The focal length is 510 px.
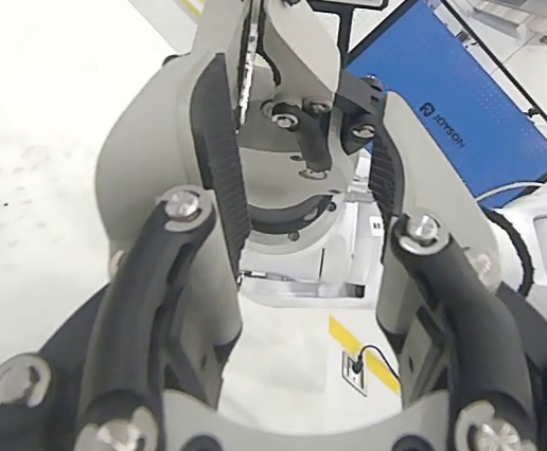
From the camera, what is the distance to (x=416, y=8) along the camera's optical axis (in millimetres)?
2811

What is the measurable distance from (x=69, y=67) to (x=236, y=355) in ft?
0.94

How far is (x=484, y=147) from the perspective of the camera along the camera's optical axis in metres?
3.23

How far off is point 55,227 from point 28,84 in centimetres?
13.2

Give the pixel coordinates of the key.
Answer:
(257, 35)

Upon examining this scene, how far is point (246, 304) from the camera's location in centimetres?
47.5

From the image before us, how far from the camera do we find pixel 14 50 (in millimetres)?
406

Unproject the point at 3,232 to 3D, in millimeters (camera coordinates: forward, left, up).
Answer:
(313, 157, -3)

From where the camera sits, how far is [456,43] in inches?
113.75

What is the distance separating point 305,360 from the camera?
50.1 cm

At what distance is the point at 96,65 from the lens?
0.49 metres

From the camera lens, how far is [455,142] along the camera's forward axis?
10.616 feet

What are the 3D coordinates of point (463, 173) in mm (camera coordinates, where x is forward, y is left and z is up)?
(3348, -1286, 338)
